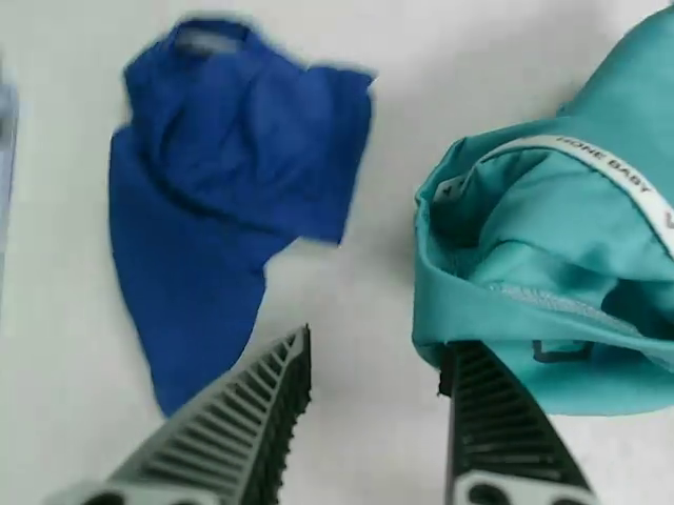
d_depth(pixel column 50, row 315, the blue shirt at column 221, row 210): 3.4 in
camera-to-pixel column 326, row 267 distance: 11.5 in
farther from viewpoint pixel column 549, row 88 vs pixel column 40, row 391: Pixel column 40, row 391
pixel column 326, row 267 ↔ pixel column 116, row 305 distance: 6.1 in
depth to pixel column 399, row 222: 11.1 in
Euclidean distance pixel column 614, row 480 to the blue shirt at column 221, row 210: 9.9 in
